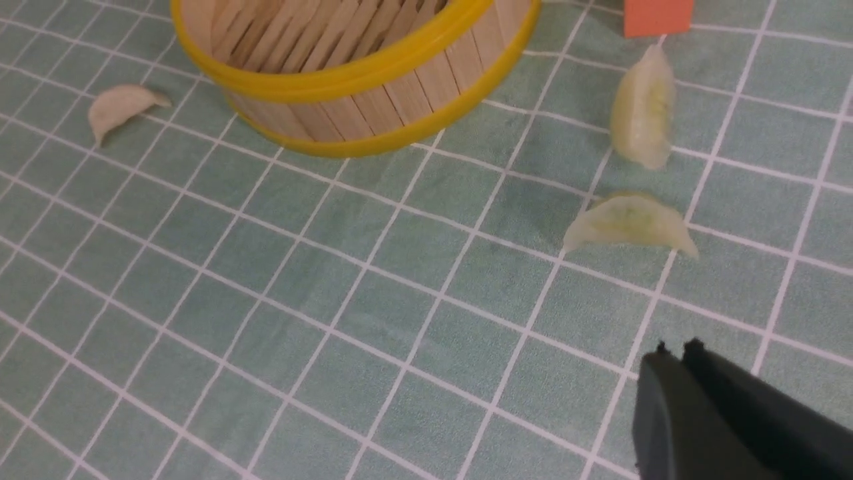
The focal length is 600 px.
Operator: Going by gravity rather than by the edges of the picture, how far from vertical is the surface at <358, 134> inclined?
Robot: 3 deg
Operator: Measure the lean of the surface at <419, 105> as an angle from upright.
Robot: 1 deg
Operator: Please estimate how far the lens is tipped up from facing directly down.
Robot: 31 deg
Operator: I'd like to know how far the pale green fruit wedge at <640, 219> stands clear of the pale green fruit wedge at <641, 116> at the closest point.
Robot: 0.03 metres
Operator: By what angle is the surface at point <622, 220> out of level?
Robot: 65 deg
